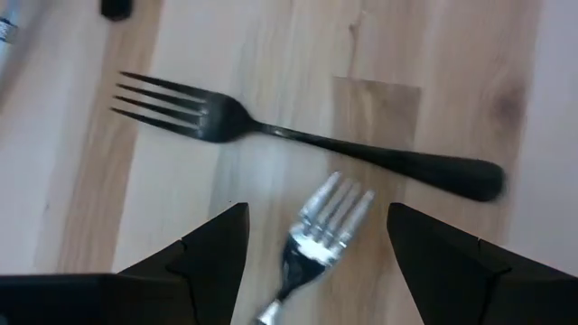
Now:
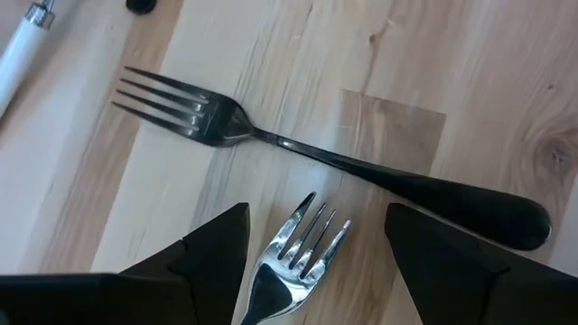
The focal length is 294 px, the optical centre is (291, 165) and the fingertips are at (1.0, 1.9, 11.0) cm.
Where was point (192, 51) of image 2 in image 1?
[182, 54]
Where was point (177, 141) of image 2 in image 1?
[181, 141]
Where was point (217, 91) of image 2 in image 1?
[212, 90]
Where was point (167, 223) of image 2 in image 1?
[183, 218]
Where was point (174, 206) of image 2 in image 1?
[188, 202]
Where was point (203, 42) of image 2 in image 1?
[191, 45]
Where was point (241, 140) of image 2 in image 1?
[245, 135]
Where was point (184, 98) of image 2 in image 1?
[184, 100]
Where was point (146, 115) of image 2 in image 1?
[147, 118]
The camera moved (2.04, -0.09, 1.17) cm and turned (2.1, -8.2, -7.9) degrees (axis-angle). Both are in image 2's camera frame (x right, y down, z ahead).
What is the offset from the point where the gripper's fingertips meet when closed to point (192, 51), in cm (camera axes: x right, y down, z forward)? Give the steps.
Same point in image 1: (182, 54)
Lens distortion: small
Corrected for the turn = (182, 54) rotated by (-2.1, 8.2, 7.9) degrees = (243, 60)
Shift in x = 243 − 192 = 51 px
Pixels from centre = 243 − 291 = -48 px
Depth = (focal length × move right − pixels from centre × move ahead) ÷ shift = (294 × 2.04 − (-48) × 1.17) ÷ 51 = (599.76 − (-56.16)) ÷ 51 = 655.92 ÷ 51 = 12.9 cm
Right of the camera = (x − centre x) × depth ÷ focal length = (192 − 291) × 12.9 ÷ 294 = -4.3 cm
Down from the camera = (y − centre y) × depth ÷ focal length = (51 − 165) × 12.9 ÷ 294 = -5.0 cm
Offset = (right, down, depth) − fingertips = (-4.3, -5.0, 12.9) − (1.0, 1.9, 11.0) = (-5.3, -6.9, 1.9) cm
Between the fingers? no
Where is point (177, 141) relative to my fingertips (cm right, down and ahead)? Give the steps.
Same point in image 1: (181, 141)
Lens distortion: small
Corrected for the turn = (181, 141) rotated by (-2.1, 8.2, 7.9) degrees = (230, 141)
Shift in x = 230 − 177 = 53 px
Pixels from centre = 230 − 291 = -61 px
Depth = (focal length × move right − pixels from centre × move ahead) ÷ shift = (294 × 2.04 − (-61) × 1.17) ÷ 53 = (599.76 − (-71.37)) ÷ 53 = 671.13 ÷ 53 = 12.7 cm
Right of the camera = (x − centre x) × depth ÷ focal length = (177 − 291) × 12.7 ÷ 294 = -4.9 cm
Down from the camera = (y − centre y) × depth ÷ focal length = (141 − 165) × 12.7 ÷ 294 = -1.0 cm
Offset = (right, down, depth) − fingertips = (-4.9, -1.0, 12.7) − (1.0, 1.9, 11.0) = (-5.9, -2.9, 1.7) cm
Between the fingers? no
